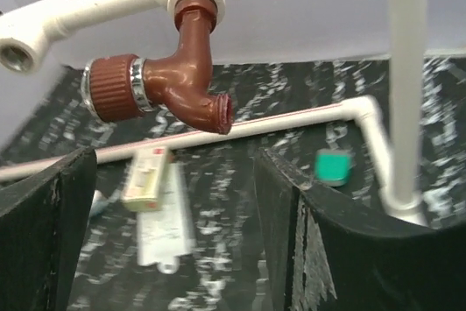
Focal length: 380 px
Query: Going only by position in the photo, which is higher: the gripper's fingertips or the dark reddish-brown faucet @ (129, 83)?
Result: the dark reddish-brown faucet @ (129, 83)
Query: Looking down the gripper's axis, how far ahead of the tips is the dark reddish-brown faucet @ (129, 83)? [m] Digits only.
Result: 0.053
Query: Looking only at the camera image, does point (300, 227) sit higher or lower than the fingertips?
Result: lower
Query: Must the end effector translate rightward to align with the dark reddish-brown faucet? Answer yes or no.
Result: no
